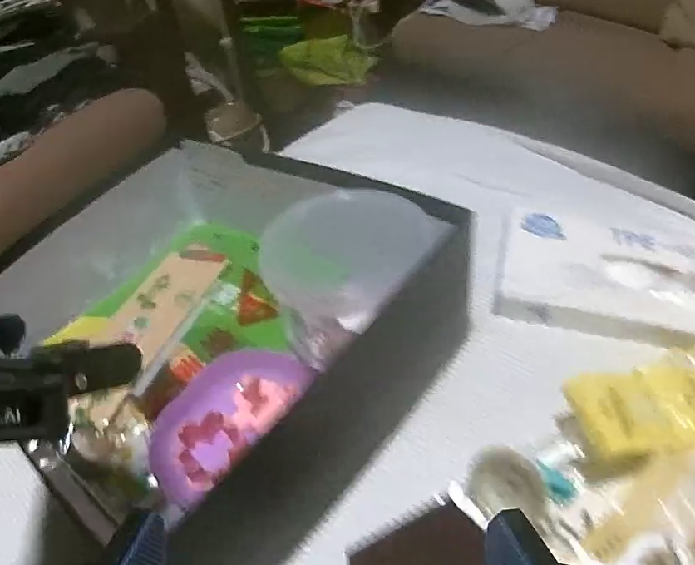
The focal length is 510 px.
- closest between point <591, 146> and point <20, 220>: point <20, 220>
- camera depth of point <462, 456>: 0.31 meters
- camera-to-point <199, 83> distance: 1.36 meters
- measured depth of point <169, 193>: 0.51 meters
